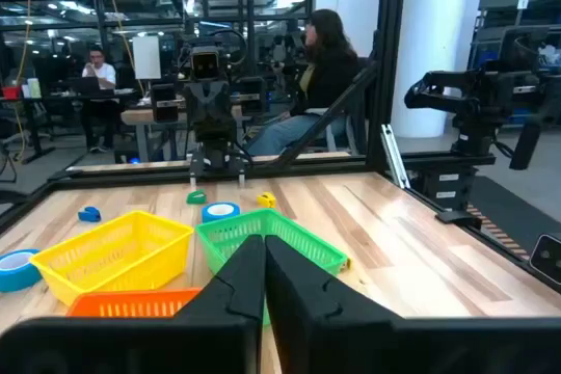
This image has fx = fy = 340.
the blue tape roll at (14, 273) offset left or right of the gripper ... left 27.4 cm
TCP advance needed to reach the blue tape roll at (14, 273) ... 24.3 cm
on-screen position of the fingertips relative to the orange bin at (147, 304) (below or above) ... above
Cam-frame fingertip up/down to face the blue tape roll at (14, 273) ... down
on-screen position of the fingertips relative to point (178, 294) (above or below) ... above
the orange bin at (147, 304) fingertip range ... 22.1 cm
